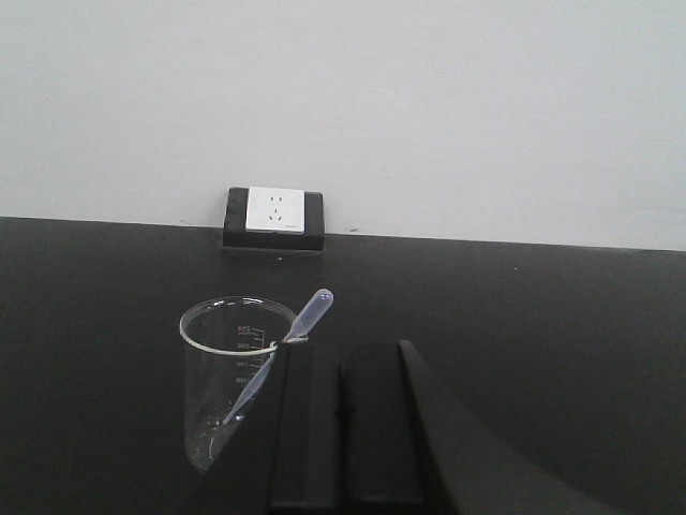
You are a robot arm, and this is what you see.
**depth from camera for the surface at 396,234
1: 89.1 cm
2: 27.9 cm
3: 49.9 cm**
1

**The surface at 422,174 and the surface at 129,158: distance?
1: 45.8 cm
2: 26.6 cm**
1

**Please verify whether the lens is less than 200 cm from the surface at 129,158.
1: No
2: Yes**
2

**Taking 63 cm as the threshold, is the surface at 225,117 beyond it from the camera?
1: No
2: Yes**
2

**Determine whether the surface at 366,440 is positioned farther from the camera than the surface at 134,243.
1: Yes
2: No**
2

**How far away does the surface at 422,174 sit from the point where this was shot?
1: 158.8 cm
2: 86.3 cm**
2

**please estimate depth for the surface at 355,164
1: 145.7 cm
2: 28.5 cm
3: 84.6 cm
4: 49.1 cm**
3

